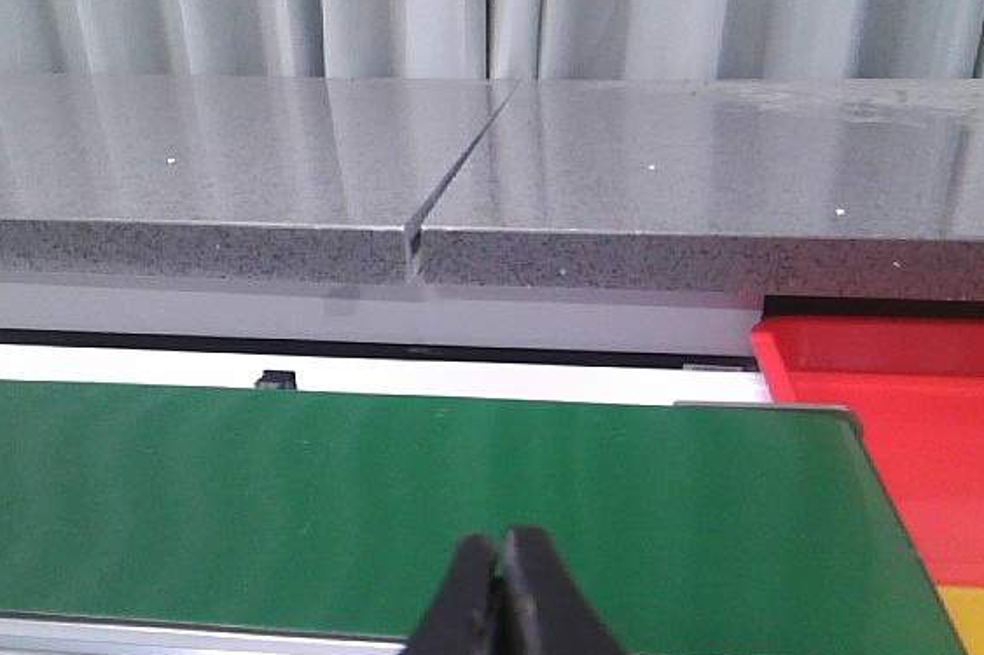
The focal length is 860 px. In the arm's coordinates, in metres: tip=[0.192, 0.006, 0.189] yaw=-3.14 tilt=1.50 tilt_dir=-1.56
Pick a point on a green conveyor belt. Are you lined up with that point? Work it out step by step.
Green conveyor belt: pixel (719, 531)
Going straight down, the gripper lands: below the image
Gap right in the image ≈ 0.070 m
Gap up in the image ≈ 0.158 m
Image right, in the arm's axes = (cos(yaw), sin(yaw)) = (cos(-3.14), sin(-3.14)) = (-1.000, -0.002)
Image up, in the arm's axes = (-sin(yaw), cos(yaw)) = (0.002, -1.000)
Move = gap right · image right + gap up · image up = 0.070 · (-1.000, -0.002) + 0.158 · (0.002, -1.000) = (-0.070, -0.158) m
Target = tip + move = (0.192, 0.006) + (-0.070, -0.158) = (0.122, -0.152) m
Distance to move = √((-0.070)² + (-0.158)²) = 0.173 m
Lined up (within 0.02 m)? 0.173 ≥ 0.02, so no
